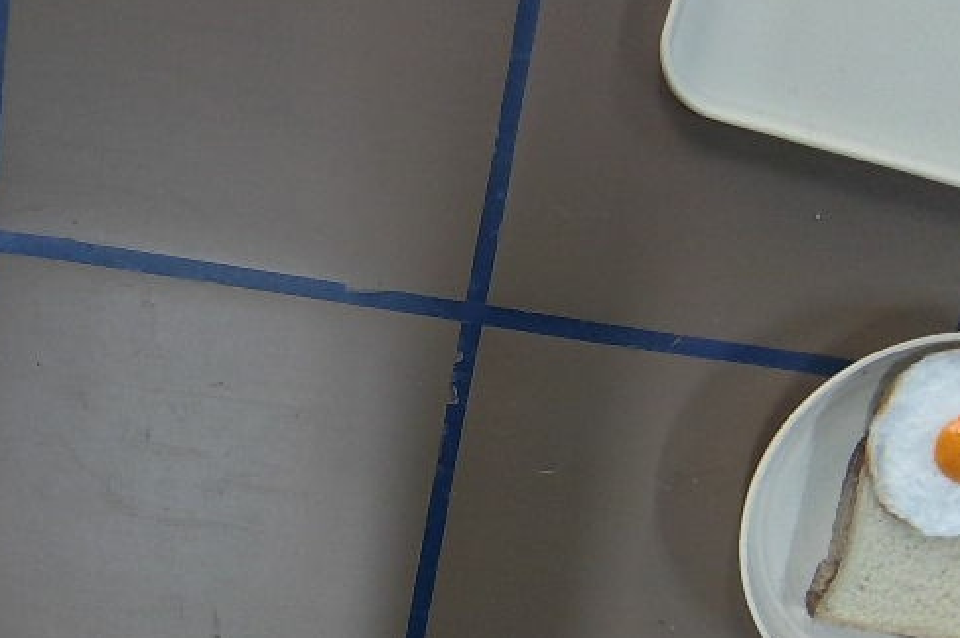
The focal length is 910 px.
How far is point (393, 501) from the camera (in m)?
0.468
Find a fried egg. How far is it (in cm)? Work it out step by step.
Pixel: (931, 428)
Opposite edges: (928, 357), (928, 534)
Span in the image = 534 - 357 = 177 px
Real span ~ 8.7 cm
Distance from the camera = focal length * real span / span in the image = 910 * 8.7 / 177 = 44.7 cm
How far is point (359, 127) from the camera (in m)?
0.431
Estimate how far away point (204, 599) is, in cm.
48.0
